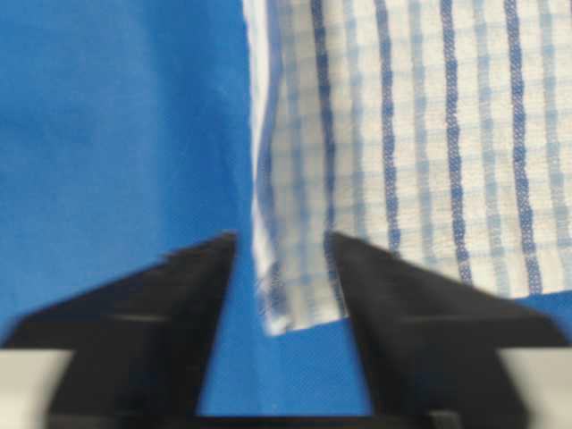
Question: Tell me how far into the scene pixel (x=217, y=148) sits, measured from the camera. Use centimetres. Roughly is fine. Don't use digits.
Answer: Twenty-six centimetres

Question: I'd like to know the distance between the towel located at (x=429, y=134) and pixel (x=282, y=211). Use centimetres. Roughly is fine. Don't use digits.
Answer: Seven centimetres

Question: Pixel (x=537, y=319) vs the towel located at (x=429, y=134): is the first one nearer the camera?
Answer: Yep

